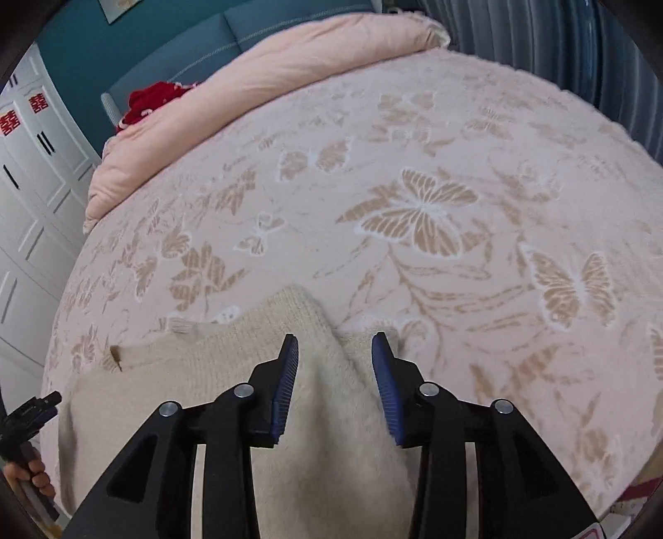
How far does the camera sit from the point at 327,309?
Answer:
0.211 m.
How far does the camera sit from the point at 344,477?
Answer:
0.115 m.
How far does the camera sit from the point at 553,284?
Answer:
0.159 m.
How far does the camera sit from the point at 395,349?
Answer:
0.175 m.
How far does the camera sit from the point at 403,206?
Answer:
0.254 m.
